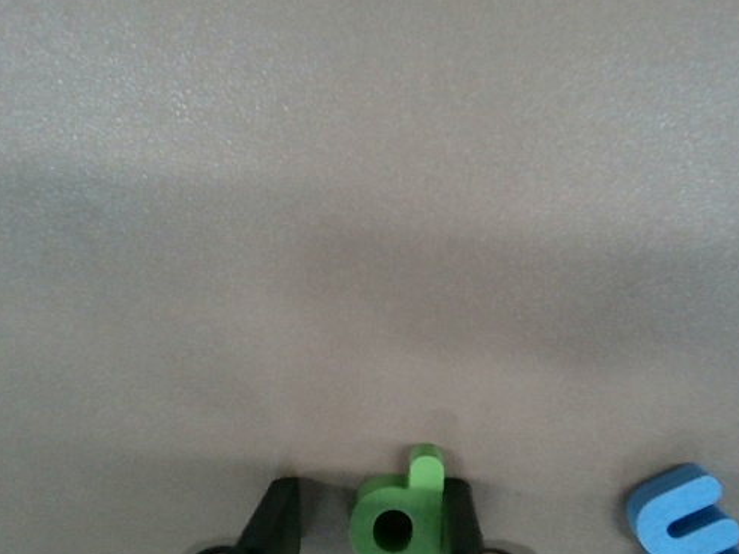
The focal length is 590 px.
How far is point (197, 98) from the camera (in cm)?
13.5
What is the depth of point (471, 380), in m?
0.147
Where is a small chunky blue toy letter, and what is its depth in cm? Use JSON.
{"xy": [690, 538], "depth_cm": 14.6}
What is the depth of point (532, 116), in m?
0.134
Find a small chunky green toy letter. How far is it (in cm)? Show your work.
Position in the image: (395, 520)
Edges: (356, 506), (442, 508)
Apparent size = sqrt((442 - 356)^2 + (508 - 506)^2) = 86 px
True size: about 2.1 cm
Depth = focal length * true size / apparent size = 590 * 2.1 / 86 = 14.4 cm
